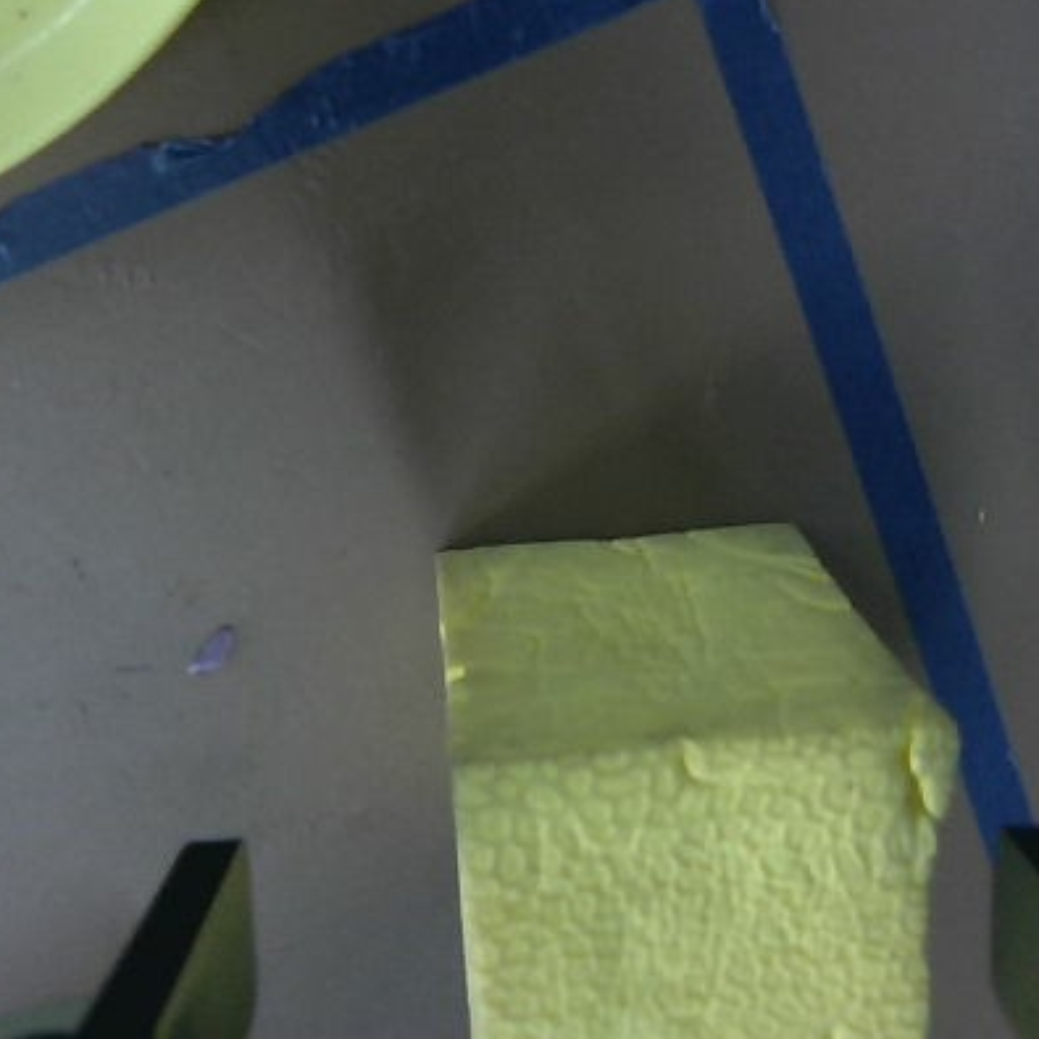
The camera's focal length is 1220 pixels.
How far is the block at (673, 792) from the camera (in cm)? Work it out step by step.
Real size ≈ 5.7 cm
Opposite edges: (457, 808), (953, 773)
Size in the image = sqrt((953 - 457)^2 + (808 - 773)^2) = 497 px
Depth = focal length * real size / size in the image = 1220 * 5.7 / 497 = 14.0 cm
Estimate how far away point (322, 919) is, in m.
0.210
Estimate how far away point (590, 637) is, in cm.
16.3
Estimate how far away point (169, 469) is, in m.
0.184
